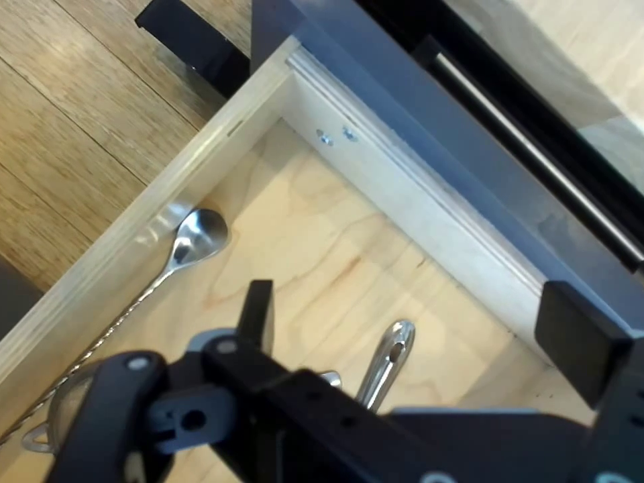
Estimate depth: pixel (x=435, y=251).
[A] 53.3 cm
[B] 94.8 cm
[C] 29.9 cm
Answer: [C] 29.9 cm
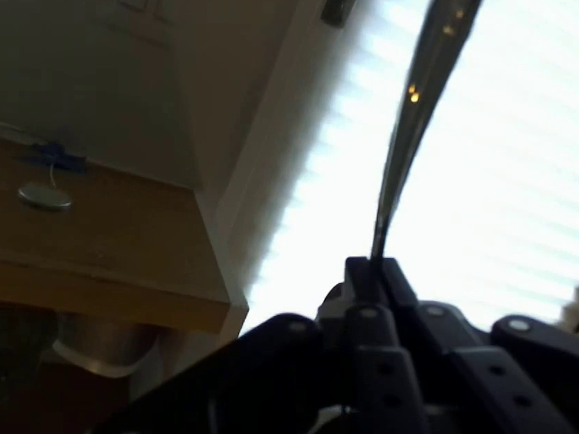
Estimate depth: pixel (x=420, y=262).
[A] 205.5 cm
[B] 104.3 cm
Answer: [B] 104.3 cm
